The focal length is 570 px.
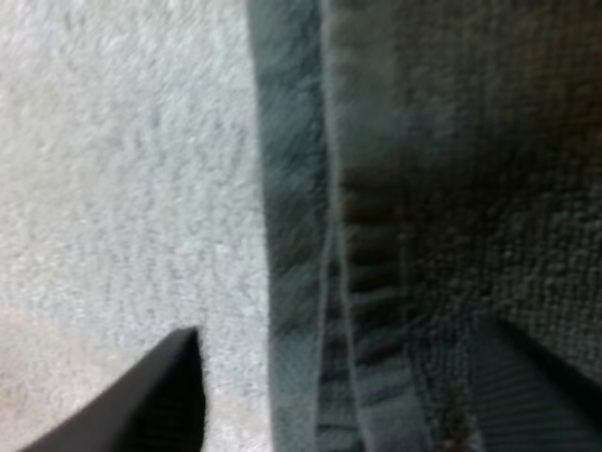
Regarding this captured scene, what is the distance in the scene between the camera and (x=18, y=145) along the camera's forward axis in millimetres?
221

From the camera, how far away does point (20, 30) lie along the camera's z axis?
204mm

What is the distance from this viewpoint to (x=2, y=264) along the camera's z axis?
0.246 m

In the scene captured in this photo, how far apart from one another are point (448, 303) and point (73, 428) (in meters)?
0.125

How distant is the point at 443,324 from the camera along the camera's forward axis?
0.167 metres

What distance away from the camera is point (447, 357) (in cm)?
16.9

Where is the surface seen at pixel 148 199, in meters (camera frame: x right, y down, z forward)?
(-0.055, -0.012, 0.199)

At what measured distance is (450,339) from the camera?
0.549ft

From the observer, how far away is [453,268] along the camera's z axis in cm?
16.1

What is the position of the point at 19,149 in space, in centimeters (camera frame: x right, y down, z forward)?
(-11.0, -3.3, 22.1)

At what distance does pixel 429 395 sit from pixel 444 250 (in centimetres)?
4.5

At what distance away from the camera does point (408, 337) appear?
0.549 ft

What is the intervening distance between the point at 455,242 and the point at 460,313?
2.1 centimetres

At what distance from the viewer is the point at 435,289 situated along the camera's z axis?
164 mm

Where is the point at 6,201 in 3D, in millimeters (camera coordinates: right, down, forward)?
(-122, -13, 233)
